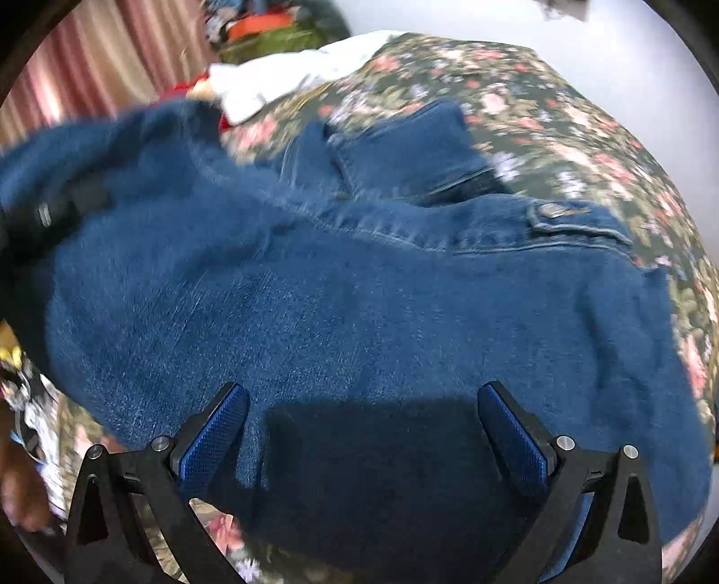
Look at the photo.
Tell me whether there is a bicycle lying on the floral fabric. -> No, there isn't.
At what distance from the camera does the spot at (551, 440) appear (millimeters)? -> 63 millimetres.
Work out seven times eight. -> 56.
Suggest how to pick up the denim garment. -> Pinch a fold of the fabric and lift gently.
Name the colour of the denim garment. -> Blue.
